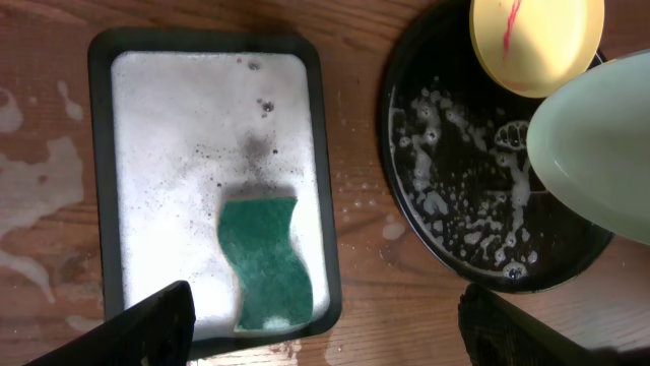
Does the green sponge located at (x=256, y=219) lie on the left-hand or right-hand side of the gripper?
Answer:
left
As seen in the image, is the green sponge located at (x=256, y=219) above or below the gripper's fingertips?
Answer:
above
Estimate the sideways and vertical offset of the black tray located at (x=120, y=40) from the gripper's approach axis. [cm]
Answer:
left: 17.4 centimeters, up: 6.0 centimeters
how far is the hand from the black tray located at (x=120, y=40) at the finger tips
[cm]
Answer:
29.2 centimeters
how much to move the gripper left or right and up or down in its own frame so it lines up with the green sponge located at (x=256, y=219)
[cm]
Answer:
left: 6.2 centimeters, down: 8.1 centimeters
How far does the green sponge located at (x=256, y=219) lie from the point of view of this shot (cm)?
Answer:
28.5 centimeters
